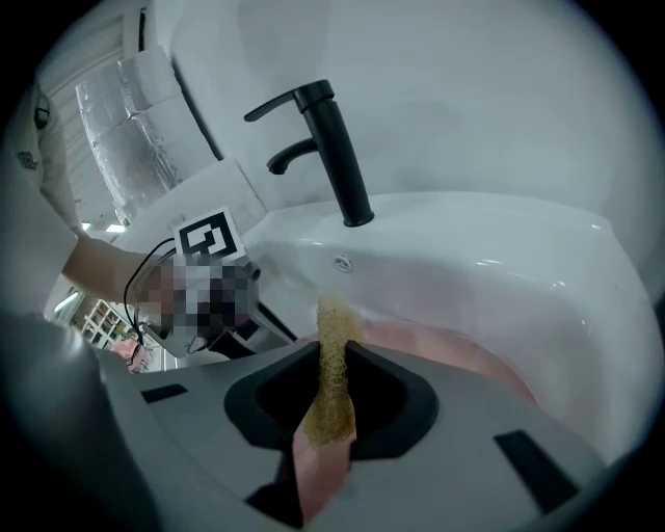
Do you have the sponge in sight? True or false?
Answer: True
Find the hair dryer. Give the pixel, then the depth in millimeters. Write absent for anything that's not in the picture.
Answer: absent
